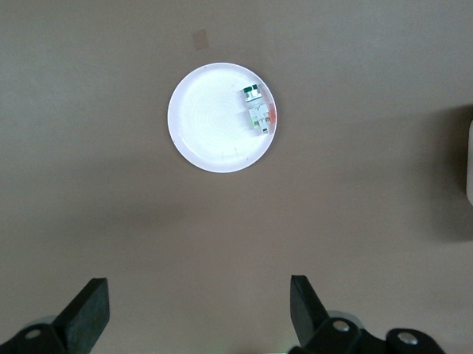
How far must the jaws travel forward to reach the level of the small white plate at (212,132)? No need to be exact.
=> Close to 39 cm.
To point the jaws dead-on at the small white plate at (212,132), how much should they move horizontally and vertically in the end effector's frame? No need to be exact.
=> Go 1 cm left and 9 cm up.
